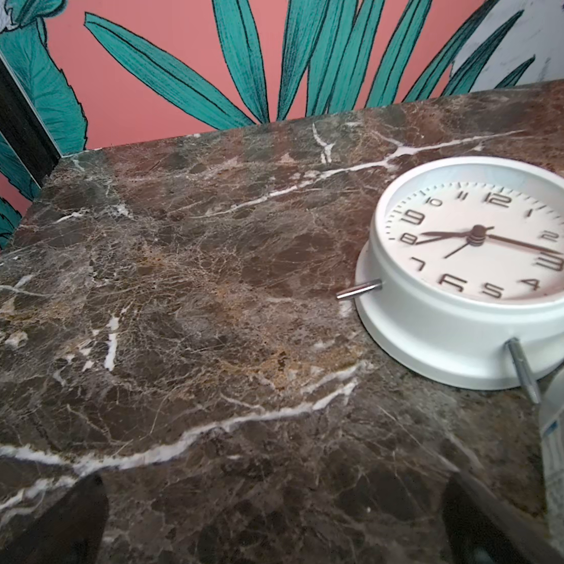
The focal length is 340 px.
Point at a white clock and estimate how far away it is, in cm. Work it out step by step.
Position in the image: (484, 264)
Edge pixels: (437, 380), (523, 163)
Span in pixels = √((523 − 437)² + (380 − 163)²) = 233 px
True span ≈ 11.6 cm
Depth = focal length × true span / span in pixels = 340 × 11.6 / 233 = 16.9 cm
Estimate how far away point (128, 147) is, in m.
0.377
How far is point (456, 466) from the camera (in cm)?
15.1
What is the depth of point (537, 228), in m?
0.167
